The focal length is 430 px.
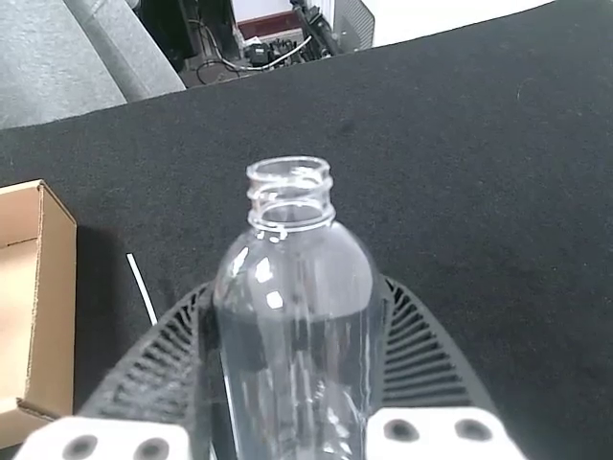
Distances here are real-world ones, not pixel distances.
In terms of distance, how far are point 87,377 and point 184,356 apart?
0.671 feet

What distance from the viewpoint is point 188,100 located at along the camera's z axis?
15.60 inches

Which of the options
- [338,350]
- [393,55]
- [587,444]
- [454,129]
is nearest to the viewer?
[338,350]

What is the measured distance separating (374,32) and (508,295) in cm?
87.3

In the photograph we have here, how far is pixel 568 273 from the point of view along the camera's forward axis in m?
0.260

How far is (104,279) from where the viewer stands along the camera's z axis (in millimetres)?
302

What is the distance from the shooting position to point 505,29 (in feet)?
1.298

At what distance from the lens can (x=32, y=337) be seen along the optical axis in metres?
0.226

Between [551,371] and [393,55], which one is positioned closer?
[551,371]

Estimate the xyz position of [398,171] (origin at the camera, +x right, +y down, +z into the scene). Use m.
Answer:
(0.072, -0.040, 0.319)

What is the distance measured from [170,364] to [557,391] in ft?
0.707

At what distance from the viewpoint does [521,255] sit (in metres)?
0.270

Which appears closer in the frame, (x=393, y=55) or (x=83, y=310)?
(x=83, y=310)

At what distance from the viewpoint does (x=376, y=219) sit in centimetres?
29.8

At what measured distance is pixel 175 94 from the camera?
0.404m

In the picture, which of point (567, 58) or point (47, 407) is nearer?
point (47, 407)

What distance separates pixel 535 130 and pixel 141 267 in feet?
0.993

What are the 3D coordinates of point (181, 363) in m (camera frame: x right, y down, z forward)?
(-0.026, 0.030, 0.097)

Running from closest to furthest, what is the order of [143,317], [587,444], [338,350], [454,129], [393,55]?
[338,350]
[587,444]
[143,317]
[454,129]
[393,55]

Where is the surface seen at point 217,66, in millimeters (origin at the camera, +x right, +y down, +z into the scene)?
(-227, -435, 1192)

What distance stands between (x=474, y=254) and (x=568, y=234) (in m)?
0.060

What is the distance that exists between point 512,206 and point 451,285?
74mm

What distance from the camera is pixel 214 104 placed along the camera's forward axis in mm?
388
